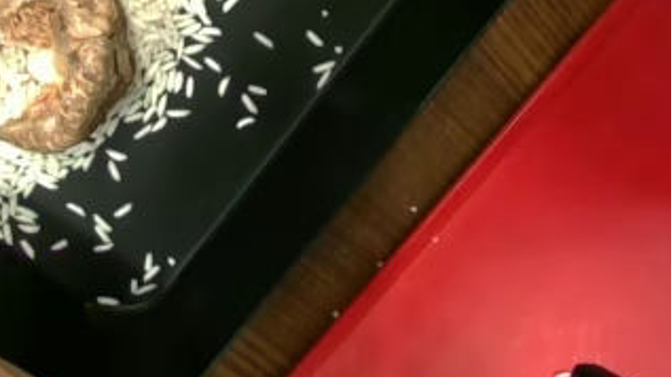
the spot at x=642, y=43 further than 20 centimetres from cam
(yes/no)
yes
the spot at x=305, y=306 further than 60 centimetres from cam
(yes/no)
no
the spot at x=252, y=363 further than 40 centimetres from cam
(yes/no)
no
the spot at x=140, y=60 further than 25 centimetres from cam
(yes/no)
no
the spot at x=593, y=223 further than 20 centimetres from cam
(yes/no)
yes
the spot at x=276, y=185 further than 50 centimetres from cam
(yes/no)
no
